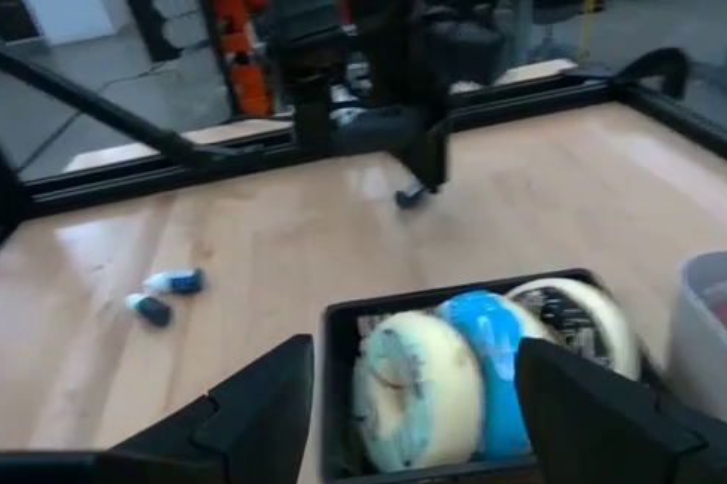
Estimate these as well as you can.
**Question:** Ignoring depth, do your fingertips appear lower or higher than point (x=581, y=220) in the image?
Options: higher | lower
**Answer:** lower

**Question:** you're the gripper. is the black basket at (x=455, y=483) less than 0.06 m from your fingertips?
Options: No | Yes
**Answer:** No

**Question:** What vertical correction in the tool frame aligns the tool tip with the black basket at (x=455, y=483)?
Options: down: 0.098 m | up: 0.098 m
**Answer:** down: 0.098 m

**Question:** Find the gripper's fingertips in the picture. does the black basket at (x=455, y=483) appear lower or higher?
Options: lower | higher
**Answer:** lower

